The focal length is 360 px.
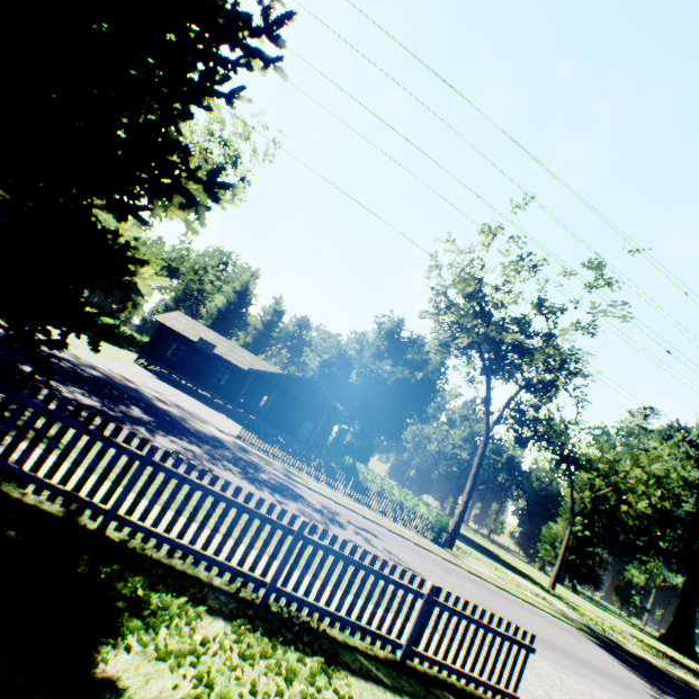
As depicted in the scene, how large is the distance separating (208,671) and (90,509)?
2.71 metres

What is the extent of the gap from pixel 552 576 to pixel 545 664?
40.5 m

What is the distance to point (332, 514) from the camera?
47.8ft

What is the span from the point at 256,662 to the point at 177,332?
35304 mm

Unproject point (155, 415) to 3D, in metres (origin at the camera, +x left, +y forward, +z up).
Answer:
(7.85, 14.62, -2.71)

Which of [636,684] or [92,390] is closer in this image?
[92,390]

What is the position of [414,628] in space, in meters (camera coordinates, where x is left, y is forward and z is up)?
(-1.07, 5.90, -4.56)

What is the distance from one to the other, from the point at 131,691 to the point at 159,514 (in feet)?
7.89

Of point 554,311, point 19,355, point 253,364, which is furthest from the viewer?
point 253,364

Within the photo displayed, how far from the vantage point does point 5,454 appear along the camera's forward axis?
187 inches

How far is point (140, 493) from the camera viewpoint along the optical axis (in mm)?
5118

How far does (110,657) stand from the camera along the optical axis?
125 inches

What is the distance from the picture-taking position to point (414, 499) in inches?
1029

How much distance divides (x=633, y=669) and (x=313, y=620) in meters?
22.1

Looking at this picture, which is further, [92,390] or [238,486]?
[92,390]

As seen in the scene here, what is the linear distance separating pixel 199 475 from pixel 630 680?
20197mm

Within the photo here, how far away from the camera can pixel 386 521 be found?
20.5 m

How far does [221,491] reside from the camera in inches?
213

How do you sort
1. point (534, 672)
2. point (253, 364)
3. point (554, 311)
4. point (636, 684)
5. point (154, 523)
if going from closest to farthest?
1. point (154, 523)
2. point (534, 672)
3. point (636, 684)
4. point (554, 311)
5. point (253, 364)

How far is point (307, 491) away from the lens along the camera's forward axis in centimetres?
1694

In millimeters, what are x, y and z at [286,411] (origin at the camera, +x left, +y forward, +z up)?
(6486, 37235, -6447)

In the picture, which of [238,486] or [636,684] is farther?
[636,684]

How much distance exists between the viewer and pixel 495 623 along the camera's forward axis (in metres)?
6.40
